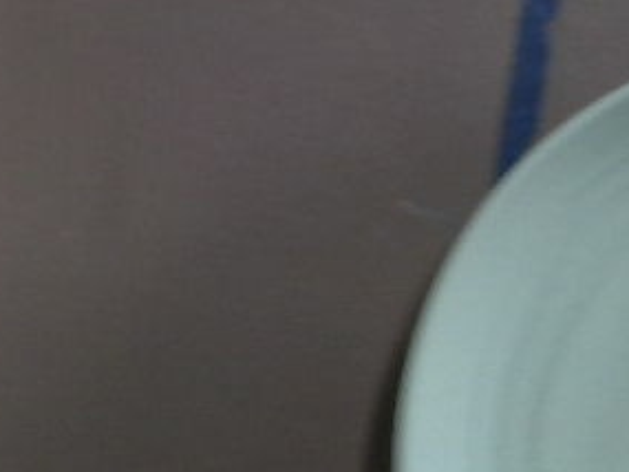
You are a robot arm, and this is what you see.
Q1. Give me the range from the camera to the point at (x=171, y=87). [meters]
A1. Roughly 0.296 m.

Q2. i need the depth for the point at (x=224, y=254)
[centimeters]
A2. Roughly 29.4 cm.

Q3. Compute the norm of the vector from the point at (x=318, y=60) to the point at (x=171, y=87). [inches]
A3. Roughly 1.7 in.

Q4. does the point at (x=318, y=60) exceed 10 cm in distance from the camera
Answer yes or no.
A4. Yes.

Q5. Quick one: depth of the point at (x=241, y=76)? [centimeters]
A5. Roughly 29.4 cm.

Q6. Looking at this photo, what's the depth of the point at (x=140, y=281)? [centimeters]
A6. Roughly 29.6 cm.

